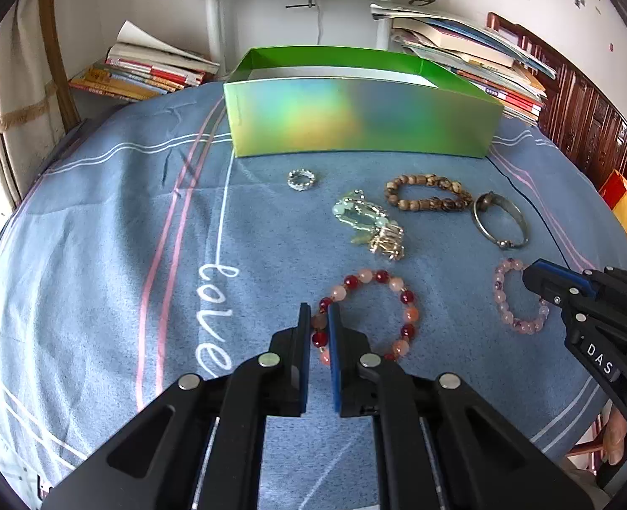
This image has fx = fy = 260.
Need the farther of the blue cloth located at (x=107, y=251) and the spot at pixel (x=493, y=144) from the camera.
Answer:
spot at pixel (x=493, y=144)
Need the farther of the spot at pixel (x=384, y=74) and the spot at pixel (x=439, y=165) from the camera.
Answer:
spot at pixel (x=384, y=74)
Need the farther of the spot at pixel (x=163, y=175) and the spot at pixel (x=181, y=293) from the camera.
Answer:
spot at pixel (x=163, y=175)
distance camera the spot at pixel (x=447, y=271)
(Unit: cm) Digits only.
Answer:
15.0
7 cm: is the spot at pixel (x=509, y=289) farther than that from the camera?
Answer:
yes
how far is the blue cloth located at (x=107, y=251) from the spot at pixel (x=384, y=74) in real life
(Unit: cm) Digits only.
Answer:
42.3
